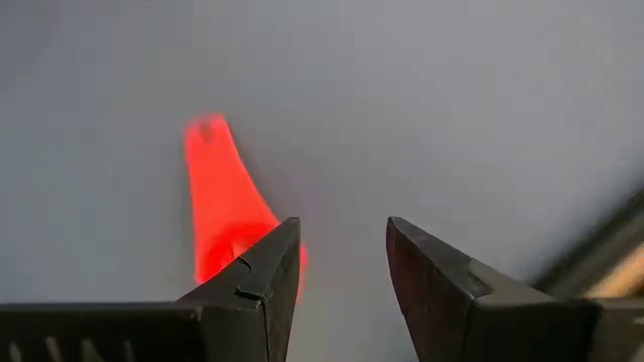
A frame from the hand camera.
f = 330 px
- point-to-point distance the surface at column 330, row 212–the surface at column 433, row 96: 106 mm
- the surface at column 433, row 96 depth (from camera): 226 mm
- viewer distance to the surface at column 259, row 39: 214 mm
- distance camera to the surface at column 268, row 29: 215 mm
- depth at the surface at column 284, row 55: 216 mm
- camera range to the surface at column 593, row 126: 238 mm
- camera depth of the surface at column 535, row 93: 233 mm
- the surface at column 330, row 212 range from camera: 222 mm
